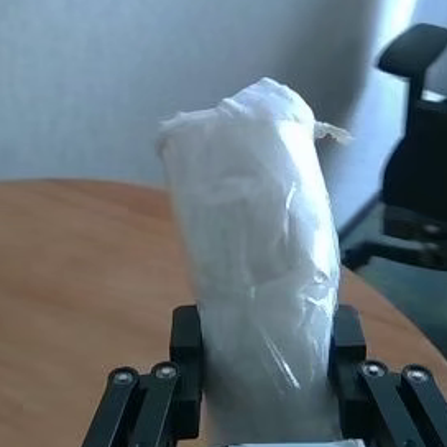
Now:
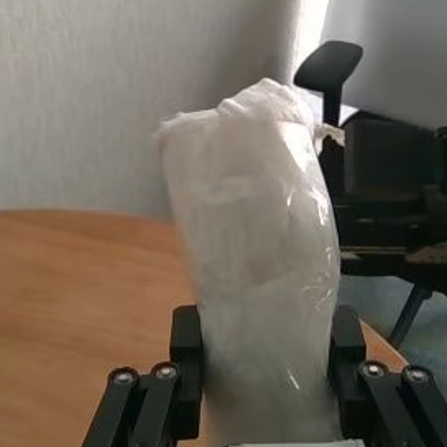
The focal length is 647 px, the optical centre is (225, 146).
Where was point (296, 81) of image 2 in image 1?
[380, 65]
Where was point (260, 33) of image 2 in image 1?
[344, 12]
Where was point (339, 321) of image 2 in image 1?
moved
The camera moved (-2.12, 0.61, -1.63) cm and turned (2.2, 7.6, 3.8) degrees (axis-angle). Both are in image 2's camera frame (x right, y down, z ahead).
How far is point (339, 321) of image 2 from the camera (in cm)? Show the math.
In image 1: it moved, so can't triangulate
Depth by eye ≈ 16.7 cm
